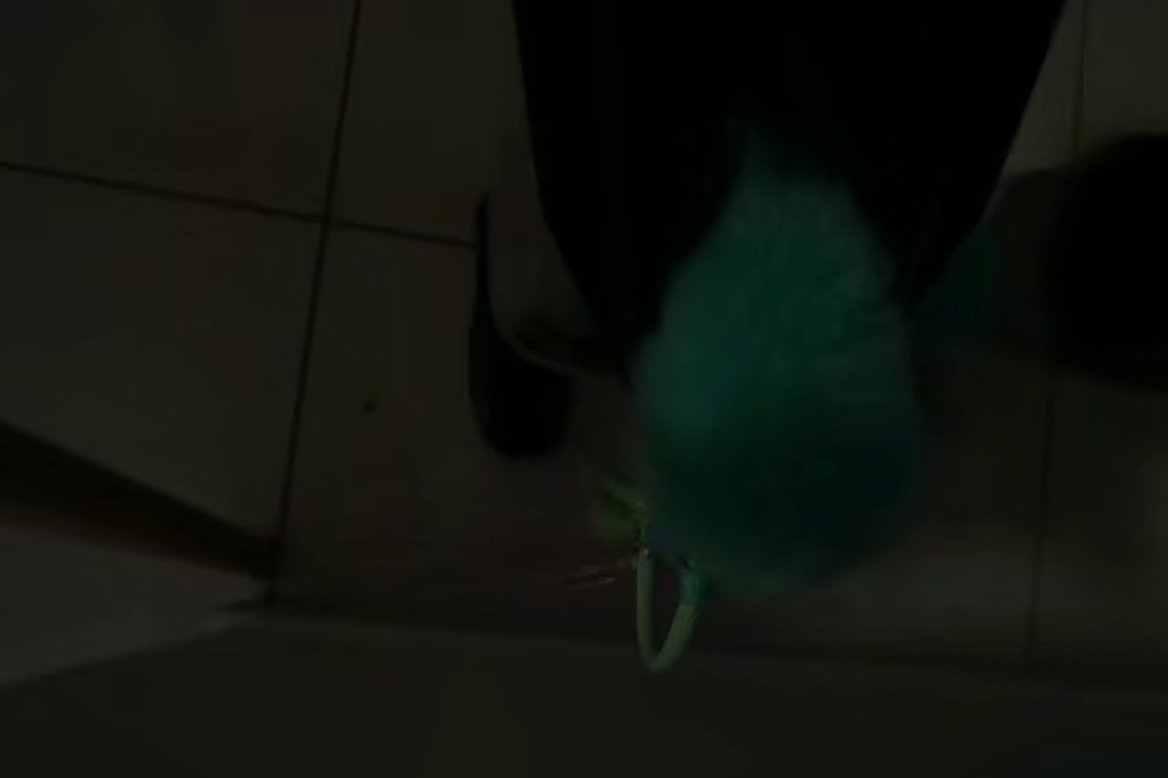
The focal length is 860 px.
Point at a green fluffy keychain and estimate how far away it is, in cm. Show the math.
Location: (787, 436)
Opposite edges: (750, 594), (810, 176)
Apparent span = sqrt((810 - 750)^2 + (594 - 176)^2) = 422 px
Actual span ≈ 3.5 cm
Depth = focal length * actual span / apparent span = 860 * 3.5 / 422 = 7.1 cm
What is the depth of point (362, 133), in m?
0.61
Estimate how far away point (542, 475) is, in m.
0.62
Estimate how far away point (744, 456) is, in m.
0.07
